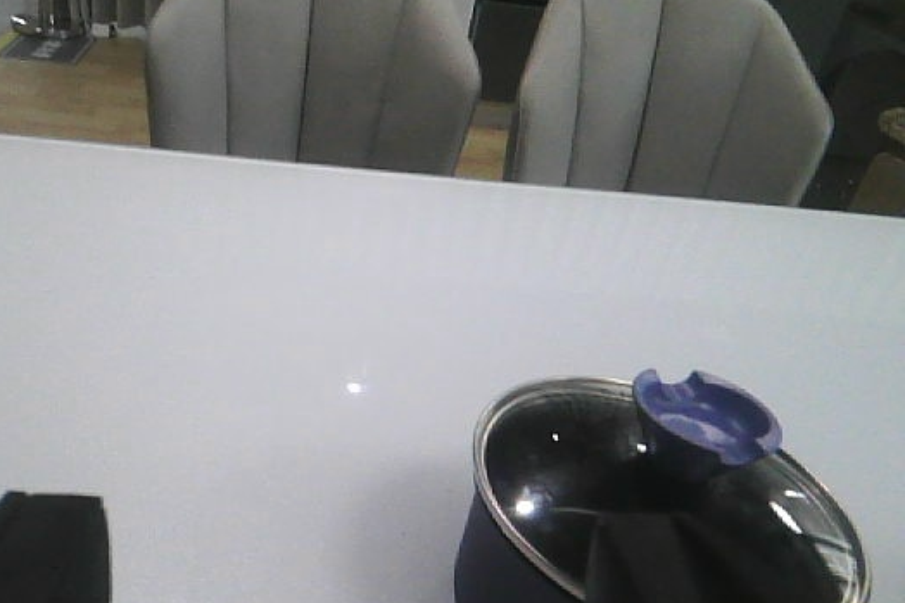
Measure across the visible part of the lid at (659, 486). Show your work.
Physical size ≈ 16.6 cm
Opposite edges: (476, 473), (831, 499)
Size in the image = √((831 − 476)² + (499 − 473)²) = 356 px
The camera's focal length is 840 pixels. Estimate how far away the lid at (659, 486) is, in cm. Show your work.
Distance = focal length × physical size / size in the image = 840 × 16.6 / 356 = 39.2 cm
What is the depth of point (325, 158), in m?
1.33
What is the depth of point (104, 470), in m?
0.48
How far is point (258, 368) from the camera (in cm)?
57.2
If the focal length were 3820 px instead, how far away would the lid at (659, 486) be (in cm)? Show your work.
Distance = focal length × physical size / size in the image = 3820 × 16.6 / 356 = 178.1 cm
